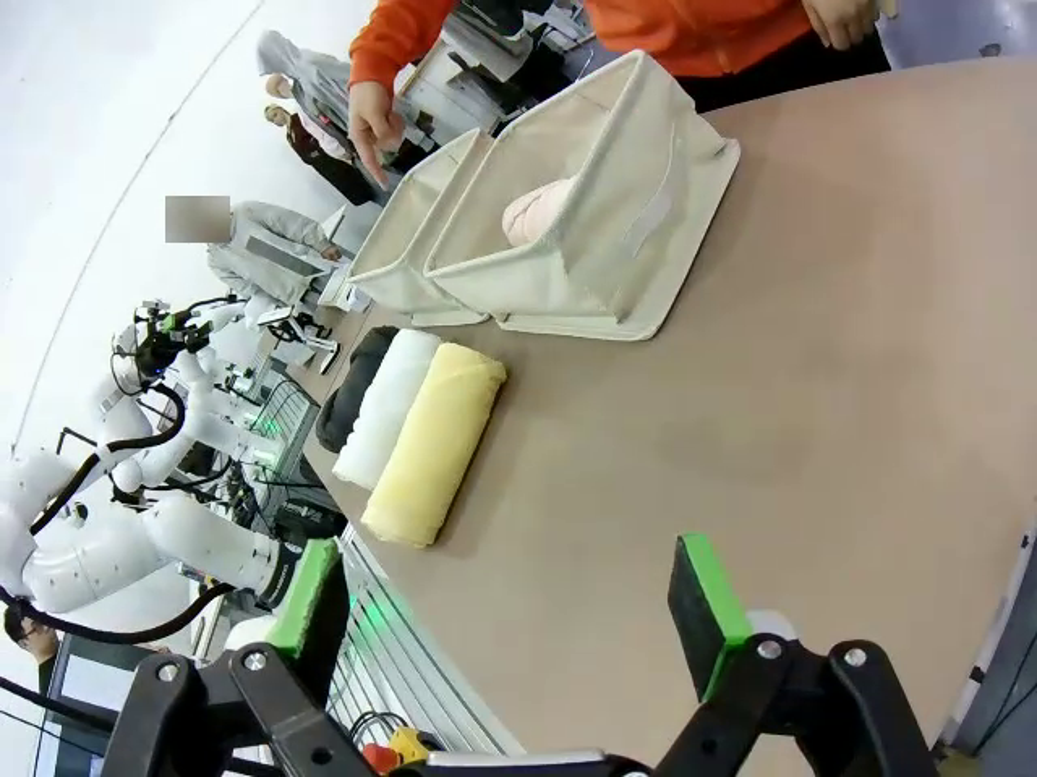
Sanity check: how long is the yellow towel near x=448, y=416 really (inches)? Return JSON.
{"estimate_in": 8.0}
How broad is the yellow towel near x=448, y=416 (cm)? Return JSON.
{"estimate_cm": 7.4}
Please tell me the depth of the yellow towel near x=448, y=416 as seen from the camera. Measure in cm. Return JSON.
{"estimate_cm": 57.8}
